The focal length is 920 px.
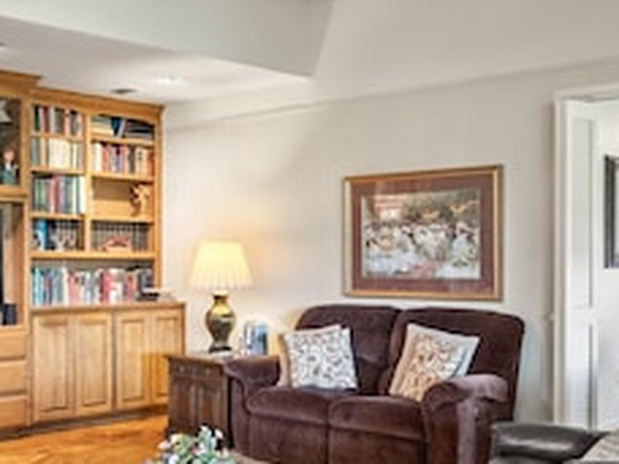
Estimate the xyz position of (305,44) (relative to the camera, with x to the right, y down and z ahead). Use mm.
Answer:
(-58, -1307, 6632)

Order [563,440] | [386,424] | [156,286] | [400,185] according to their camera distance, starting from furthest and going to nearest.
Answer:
[156,286] → [400,185] → [386,424] → [563,440]

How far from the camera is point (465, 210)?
20.1 ft

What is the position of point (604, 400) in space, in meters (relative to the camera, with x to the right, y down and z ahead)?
(1.72, 1.02, 6.05)

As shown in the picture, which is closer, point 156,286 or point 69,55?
point 69,55

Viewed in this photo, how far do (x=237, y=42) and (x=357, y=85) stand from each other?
0.95 metres

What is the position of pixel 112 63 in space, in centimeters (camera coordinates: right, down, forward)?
(-126, -108, 579)

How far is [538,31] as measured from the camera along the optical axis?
587 centimetres

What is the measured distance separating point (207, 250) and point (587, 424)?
267 cm

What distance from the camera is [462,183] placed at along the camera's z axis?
20.1 feet

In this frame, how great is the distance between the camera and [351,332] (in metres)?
6.16

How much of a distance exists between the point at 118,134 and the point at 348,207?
1.98m

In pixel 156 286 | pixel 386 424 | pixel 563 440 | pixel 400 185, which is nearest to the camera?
pixel 563 440

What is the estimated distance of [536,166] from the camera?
5900 millimetres

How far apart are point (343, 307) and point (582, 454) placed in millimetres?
2618

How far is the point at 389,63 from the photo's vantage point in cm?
641

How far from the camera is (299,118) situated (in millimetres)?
6860

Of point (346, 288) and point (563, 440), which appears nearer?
point (563, 440)

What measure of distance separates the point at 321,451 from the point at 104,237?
2761mm

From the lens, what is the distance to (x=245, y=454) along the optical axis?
228 inches

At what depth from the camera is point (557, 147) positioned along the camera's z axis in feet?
18.8

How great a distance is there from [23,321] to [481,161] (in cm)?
315

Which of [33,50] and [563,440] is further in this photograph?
[33,50]
